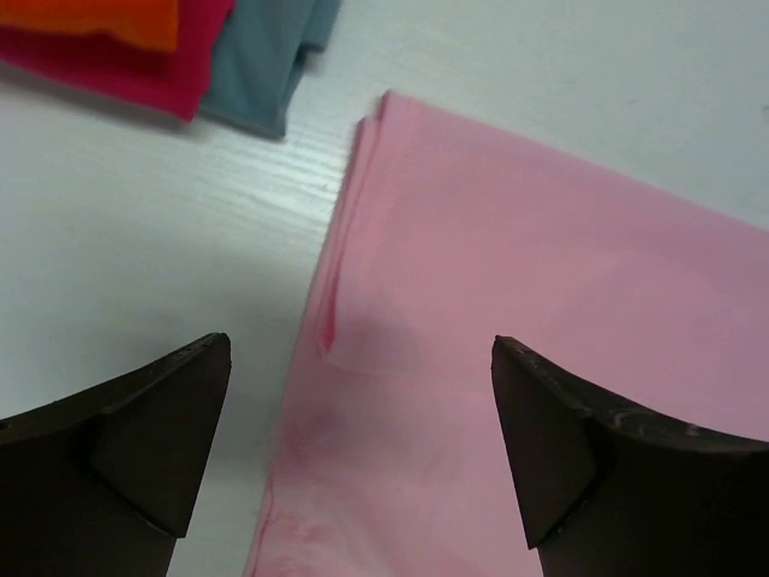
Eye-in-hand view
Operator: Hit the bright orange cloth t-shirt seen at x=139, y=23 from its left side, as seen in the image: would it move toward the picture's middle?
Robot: Yes.
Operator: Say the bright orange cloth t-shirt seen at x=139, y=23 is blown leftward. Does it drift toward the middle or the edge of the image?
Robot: The edge.
